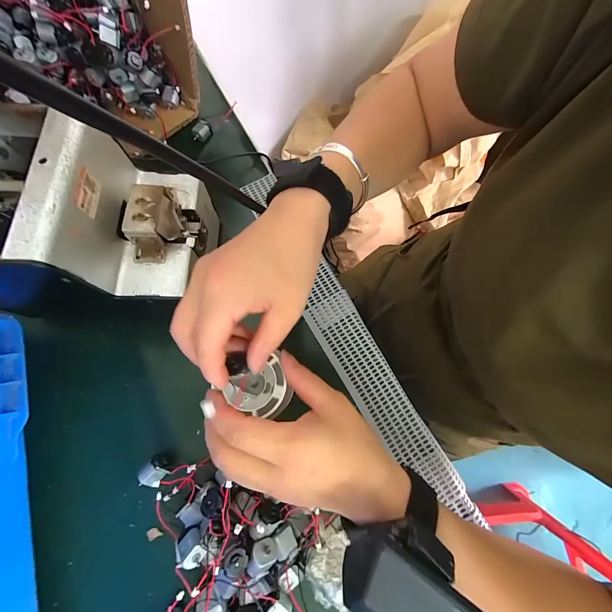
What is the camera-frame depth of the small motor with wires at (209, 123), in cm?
35.9
